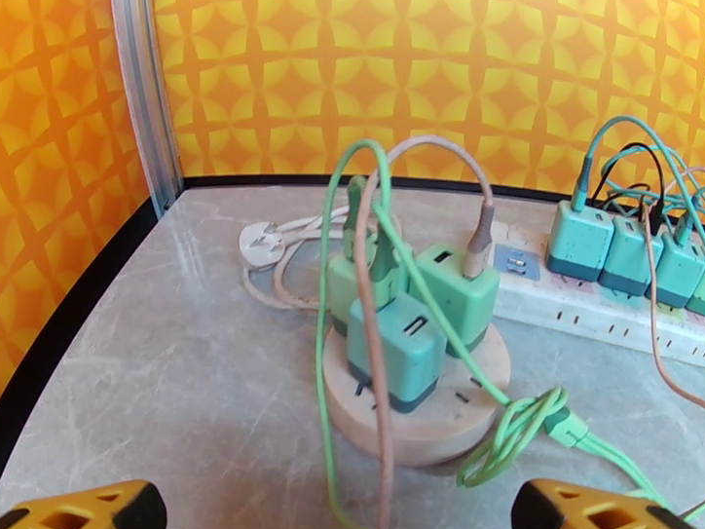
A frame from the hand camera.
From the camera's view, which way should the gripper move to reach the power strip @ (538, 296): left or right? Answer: Right
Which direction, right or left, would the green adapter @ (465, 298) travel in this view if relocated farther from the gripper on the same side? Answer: Right
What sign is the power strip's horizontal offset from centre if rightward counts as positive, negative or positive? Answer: Positive
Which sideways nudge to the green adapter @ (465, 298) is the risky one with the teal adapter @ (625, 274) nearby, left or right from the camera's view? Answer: Right
